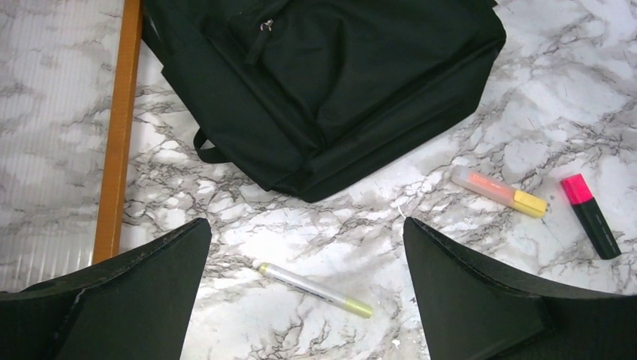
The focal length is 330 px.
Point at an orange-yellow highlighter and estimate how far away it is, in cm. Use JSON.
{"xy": [499, 193], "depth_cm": 38.1}
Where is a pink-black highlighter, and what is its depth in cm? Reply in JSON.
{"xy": [591, 214], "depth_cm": 38.9}
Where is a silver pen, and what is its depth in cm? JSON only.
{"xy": [315, 289], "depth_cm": 32.9}
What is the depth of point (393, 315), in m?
0.342
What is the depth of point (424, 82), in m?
0.345
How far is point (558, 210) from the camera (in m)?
0.400
